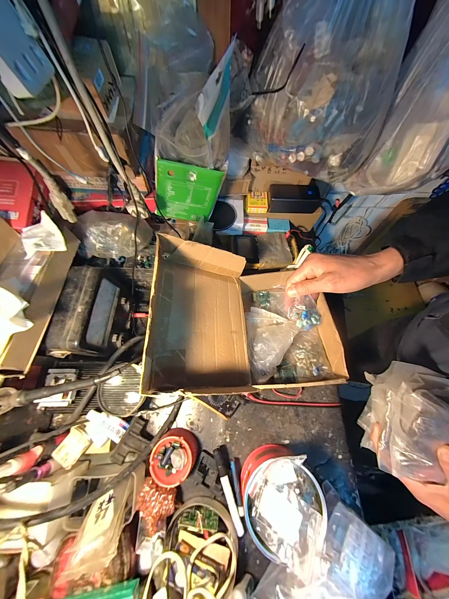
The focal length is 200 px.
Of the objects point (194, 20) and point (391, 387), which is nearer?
point (391, 387)

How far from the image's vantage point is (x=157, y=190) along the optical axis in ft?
1.316

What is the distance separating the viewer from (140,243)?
0.419 meters

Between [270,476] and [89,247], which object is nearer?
[270,476]

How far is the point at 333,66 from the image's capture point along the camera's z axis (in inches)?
10.88

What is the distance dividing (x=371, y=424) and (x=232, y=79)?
2.068 feet

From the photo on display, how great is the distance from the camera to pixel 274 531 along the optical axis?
0.305m

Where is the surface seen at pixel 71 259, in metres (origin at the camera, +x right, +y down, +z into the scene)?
(-0.285, -0.075, 0.375)

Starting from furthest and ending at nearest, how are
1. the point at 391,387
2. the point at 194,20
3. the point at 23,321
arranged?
the point at 194,20 > the point at 391,387 > the point at 23,321

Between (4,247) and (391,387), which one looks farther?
(4,247)

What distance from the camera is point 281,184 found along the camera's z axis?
0.534 meters

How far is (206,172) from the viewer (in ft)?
1.230

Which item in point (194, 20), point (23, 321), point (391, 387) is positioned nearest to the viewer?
point (23, 321)

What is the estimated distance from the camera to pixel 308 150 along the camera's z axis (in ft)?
1.140

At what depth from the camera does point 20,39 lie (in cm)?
17.5

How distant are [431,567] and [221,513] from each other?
21.09 inches

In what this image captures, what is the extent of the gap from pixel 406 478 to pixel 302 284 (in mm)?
301

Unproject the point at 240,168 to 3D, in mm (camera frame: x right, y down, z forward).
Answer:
(37, -314, 482)

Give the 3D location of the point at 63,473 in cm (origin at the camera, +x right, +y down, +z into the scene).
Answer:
(-28.7, 30.9, 35.8)

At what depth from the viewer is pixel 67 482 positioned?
13.77 inches

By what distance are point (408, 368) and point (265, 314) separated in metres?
0.269

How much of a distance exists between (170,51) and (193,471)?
2.409 ft

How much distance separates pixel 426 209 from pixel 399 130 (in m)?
0.170
